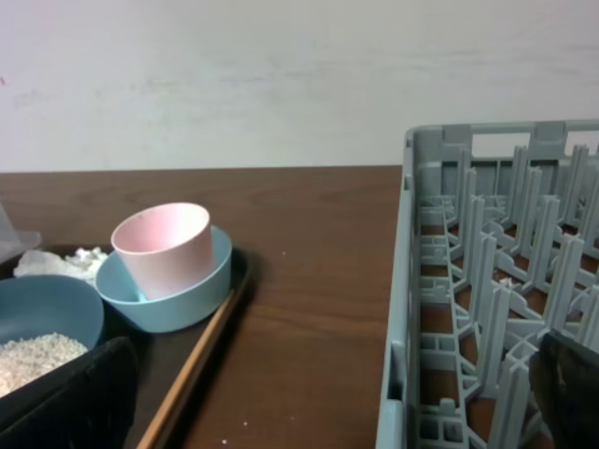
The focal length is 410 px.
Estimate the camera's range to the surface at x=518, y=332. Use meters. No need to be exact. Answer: About 0.28 meters
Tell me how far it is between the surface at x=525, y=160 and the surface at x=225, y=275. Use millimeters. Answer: About 325 millimeters
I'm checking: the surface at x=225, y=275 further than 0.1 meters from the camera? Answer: Yes
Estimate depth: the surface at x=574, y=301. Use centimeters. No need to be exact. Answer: About 29 centimeters
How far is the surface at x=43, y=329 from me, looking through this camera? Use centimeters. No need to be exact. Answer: About 36 centimeters
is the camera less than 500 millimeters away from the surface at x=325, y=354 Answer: Yes
